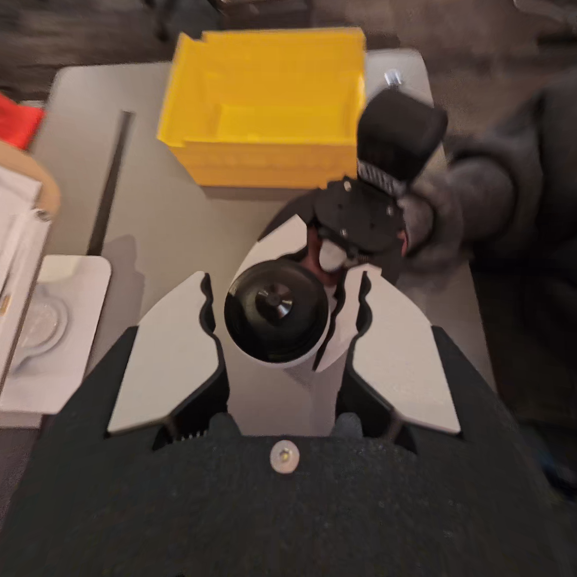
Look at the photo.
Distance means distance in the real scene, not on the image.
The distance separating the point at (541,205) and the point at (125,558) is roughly 0.485 metres.
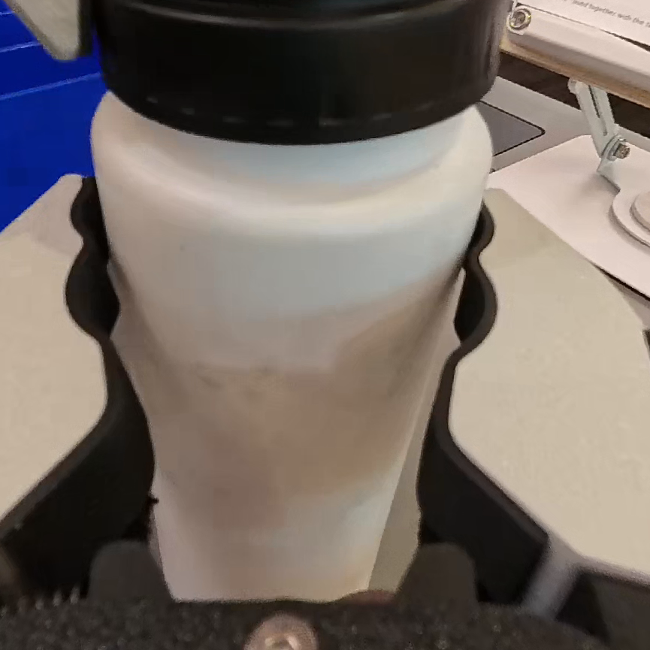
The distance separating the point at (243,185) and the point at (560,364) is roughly 0.050 metres.
